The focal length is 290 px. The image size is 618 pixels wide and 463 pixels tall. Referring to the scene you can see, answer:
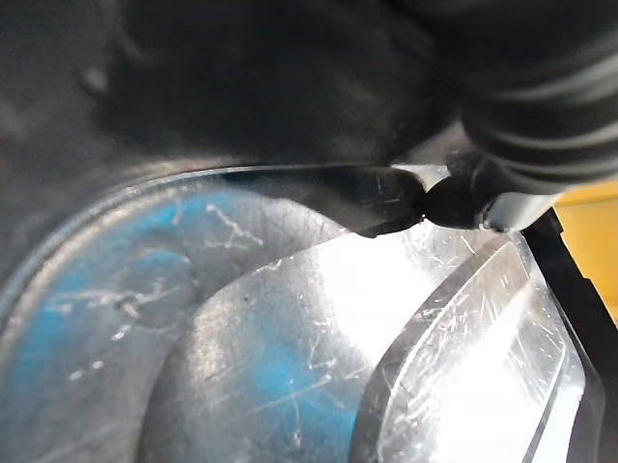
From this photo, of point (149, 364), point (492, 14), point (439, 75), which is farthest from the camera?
point (149, 364)

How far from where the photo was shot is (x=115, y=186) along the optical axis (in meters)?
0.09

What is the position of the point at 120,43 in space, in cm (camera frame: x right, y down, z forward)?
(-5.1, -5.1, 7.5)

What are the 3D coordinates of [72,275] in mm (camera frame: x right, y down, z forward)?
(-76, 10, 90)

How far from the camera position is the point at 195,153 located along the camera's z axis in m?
0.10

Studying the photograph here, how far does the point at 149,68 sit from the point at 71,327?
8.0cm

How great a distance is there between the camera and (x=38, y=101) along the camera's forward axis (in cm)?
8.1

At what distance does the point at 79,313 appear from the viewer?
0.09 meters

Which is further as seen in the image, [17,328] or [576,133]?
[17,328]

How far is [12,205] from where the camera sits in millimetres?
78

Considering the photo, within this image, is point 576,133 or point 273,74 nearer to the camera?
point 576,133

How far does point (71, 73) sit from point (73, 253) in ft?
0.17

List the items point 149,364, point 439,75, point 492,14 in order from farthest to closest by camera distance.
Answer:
point 149,364 > point 439,75 > point 492,14

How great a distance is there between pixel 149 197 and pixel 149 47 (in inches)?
1.73

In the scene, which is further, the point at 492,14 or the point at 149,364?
the point at 149,364

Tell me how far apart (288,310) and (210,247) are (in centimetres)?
3.6

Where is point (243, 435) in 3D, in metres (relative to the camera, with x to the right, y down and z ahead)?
(-0.024, 0.062, 0.094)

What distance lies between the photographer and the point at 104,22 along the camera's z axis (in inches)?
2.73

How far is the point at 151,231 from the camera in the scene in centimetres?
9.7

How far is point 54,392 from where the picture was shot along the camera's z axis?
0.283 ft

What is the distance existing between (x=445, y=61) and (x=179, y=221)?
9.1cm

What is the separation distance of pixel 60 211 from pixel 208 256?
0.147 ft

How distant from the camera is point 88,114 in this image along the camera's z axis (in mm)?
83
